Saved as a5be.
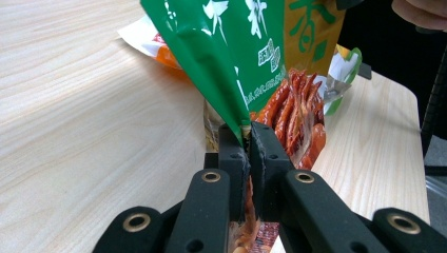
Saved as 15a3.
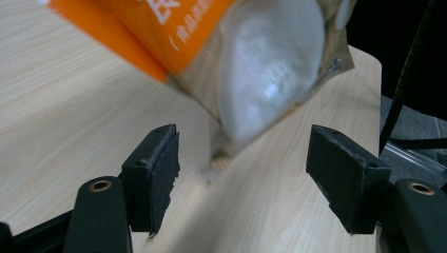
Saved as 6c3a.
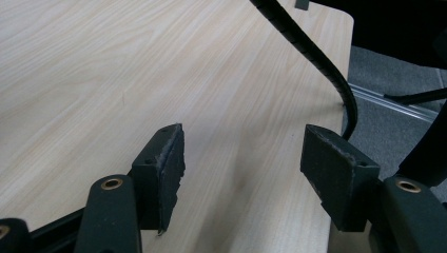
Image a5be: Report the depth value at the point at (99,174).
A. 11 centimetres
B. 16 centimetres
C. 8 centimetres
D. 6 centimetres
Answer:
B
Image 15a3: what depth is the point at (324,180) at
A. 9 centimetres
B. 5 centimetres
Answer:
A
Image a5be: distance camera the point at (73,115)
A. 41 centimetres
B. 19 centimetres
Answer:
B
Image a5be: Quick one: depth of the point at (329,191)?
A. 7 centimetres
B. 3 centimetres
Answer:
A
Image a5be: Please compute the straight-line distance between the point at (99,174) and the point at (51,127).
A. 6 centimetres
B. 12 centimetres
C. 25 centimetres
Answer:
A
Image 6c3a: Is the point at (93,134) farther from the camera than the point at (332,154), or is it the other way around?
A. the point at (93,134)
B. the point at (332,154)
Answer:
A
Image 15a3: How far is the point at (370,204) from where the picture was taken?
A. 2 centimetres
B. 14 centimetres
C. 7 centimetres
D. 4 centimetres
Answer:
C
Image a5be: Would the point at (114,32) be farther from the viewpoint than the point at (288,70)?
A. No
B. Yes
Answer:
B
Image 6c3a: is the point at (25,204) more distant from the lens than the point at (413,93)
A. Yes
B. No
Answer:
B
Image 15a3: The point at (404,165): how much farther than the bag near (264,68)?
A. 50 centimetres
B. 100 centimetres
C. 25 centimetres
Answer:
B
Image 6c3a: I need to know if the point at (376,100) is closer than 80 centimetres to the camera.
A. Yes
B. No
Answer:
B
